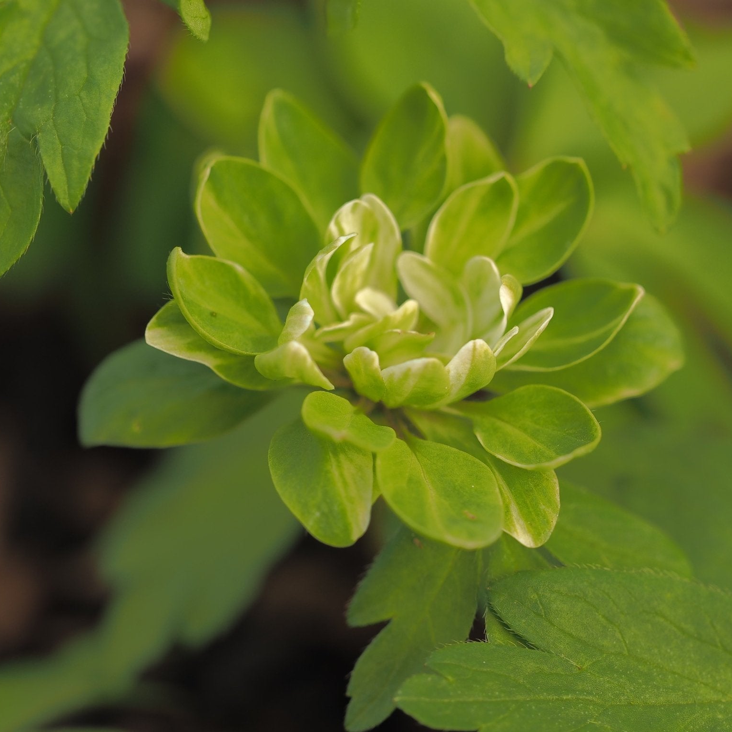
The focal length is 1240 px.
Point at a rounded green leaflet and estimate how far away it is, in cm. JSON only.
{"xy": [616, 360], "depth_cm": 9.0}
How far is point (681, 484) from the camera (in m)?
0.109
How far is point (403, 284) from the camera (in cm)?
8.9
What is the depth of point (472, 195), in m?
0.088
